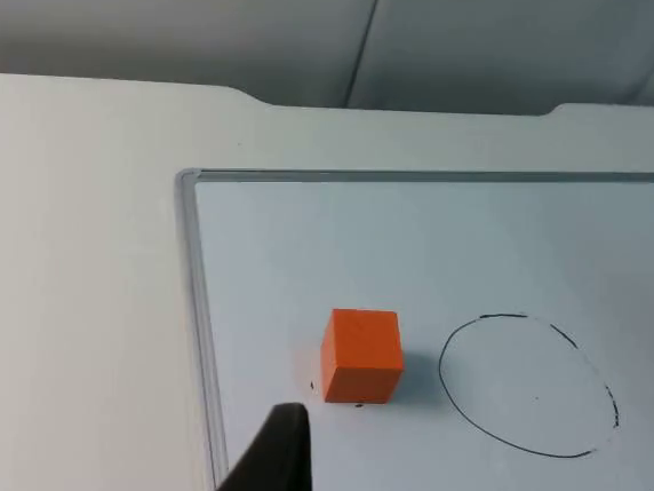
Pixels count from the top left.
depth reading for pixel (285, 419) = 4.2 in.
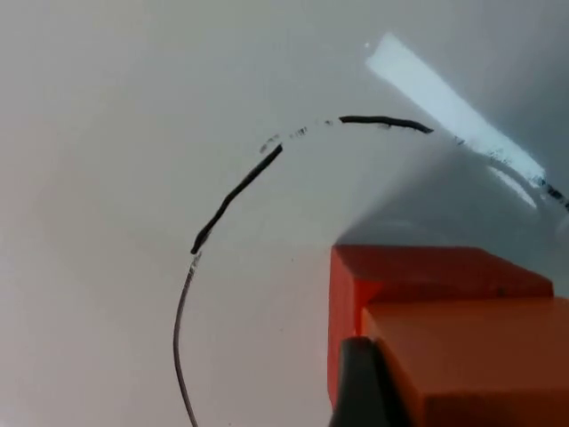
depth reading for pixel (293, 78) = 6.9 in.
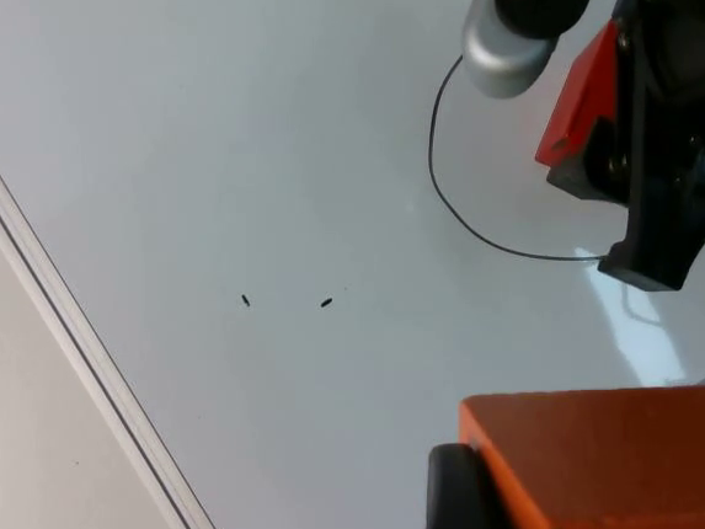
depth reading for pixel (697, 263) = 13.7 in.
